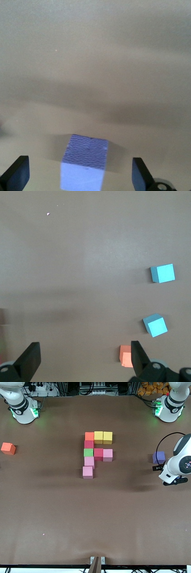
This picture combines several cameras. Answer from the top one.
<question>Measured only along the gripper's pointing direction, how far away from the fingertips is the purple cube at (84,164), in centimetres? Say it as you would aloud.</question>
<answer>seven centimetres</answer>
